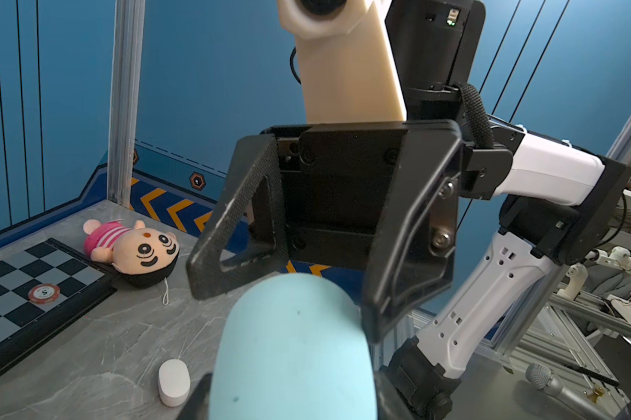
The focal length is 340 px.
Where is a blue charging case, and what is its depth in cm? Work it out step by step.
Pixel: (293, 404)
Edge pixels: (210, 389), (375, 389)
Apparent size = 375 − 210 = 165 px
Actual size ≈ 3.9 cm
Distance = focal length × actual size ÷ apparent size = 340 × 3.9 ÷ 165 = 8.0 cm
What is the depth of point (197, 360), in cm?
54.2
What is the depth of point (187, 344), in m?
0.56
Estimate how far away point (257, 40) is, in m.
0.72
